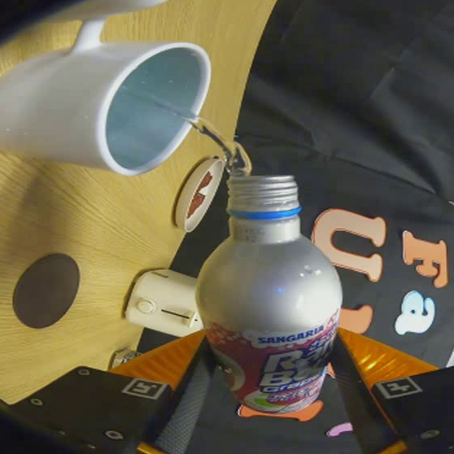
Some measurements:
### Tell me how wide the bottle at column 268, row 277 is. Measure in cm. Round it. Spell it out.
Six centimetres.

